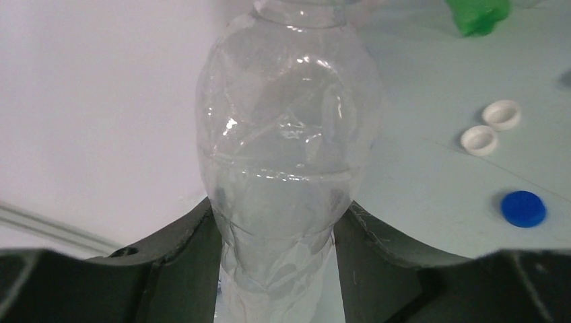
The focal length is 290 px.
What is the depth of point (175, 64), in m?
0.57
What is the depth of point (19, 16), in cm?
46.9
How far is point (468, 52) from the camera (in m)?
0.39
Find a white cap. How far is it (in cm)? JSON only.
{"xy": [479, 140], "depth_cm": 30.5}
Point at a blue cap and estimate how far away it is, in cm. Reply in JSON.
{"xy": [524, 210], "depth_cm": 24.4}
